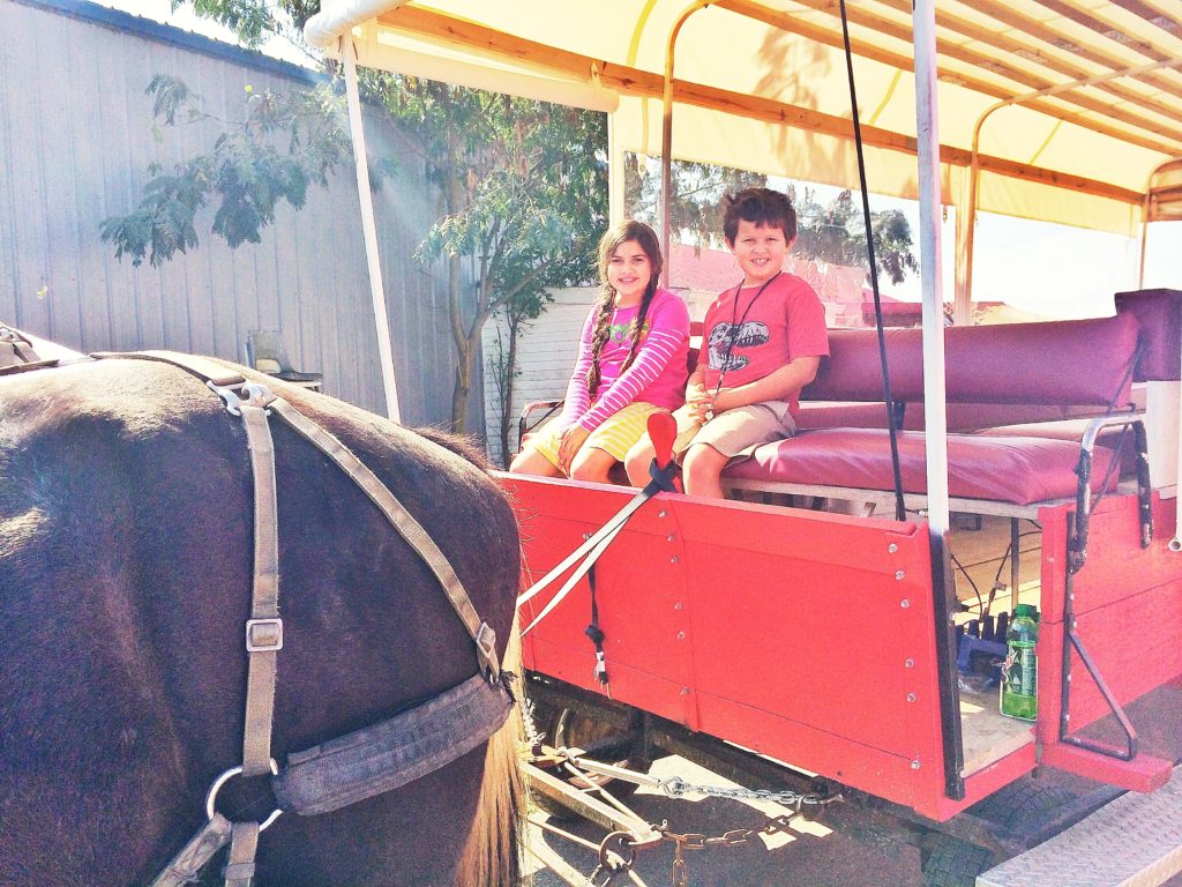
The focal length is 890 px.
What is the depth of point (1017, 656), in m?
2.055
